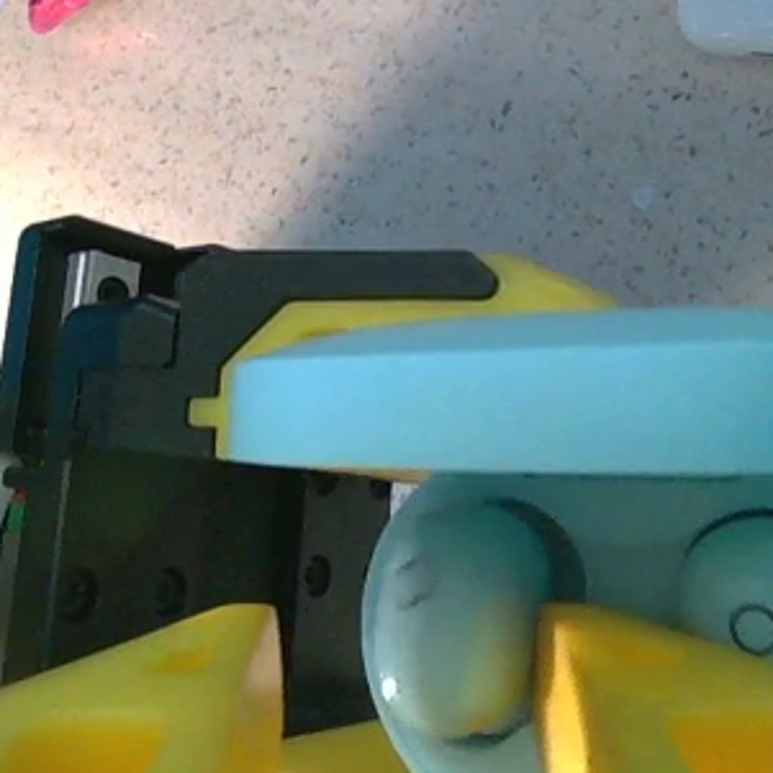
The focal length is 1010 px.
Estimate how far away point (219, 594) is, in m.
0.144
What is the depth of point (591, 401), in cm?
6.1
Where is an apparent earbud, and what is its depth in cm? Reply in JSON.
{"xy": [769, 591], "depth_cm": 8.2}
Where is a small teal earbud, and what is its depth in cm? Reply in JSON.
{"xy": [468, 579], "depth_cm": 9.2}
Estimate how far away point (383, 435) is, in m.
0.069
